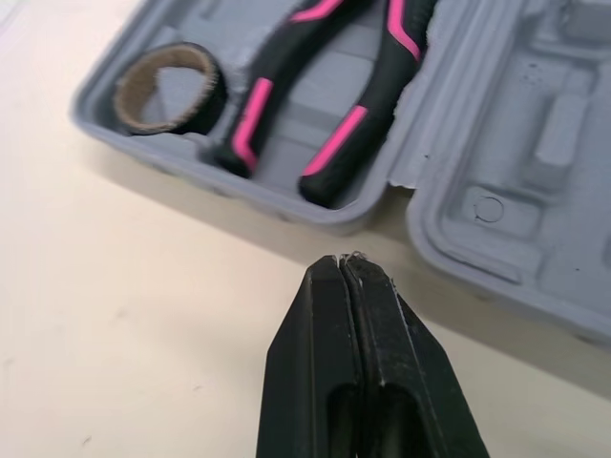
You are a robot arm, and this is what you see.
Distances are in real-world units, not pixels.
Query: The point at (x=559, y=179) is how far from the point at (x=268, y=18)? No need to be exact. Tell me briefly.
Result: Straight line: 120 millimetres.
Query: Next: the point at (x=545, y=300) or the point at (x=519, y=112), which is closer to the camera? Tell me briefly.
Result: The point at (x=545, y=300) is closest.
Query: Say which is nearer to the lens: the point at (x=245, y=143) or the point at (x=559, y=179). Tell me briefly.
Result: Going with the point at (x=559, y=179).
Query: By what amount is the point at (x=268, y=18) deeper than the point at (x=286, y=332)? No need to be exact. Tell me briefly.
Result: 80 millimetres behind.
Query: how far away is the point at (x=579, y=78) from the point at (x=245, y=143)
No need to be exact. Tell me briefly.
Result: That's roughly 107 millimetres.
